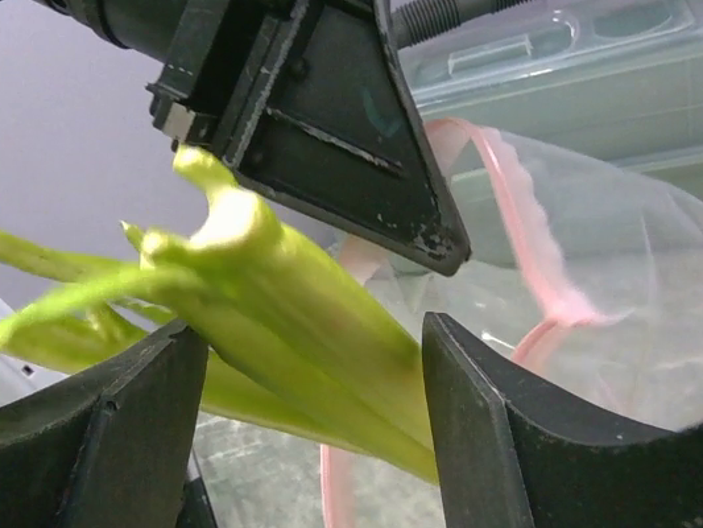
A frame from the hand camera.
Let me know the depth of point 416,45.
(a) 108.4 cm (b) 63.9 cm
b
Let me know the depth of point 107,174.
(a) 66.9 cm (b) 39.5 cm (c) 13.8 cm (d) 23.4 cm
a
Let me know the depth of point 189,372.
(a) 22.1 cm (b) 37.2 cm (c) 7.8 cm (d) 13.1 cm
d
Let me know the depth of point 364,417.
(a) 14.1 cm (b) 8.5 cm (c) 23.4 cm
a
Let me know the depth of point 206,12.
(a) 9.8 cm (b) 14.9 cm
b
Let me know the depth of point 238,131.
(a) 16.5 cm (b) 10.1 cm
a
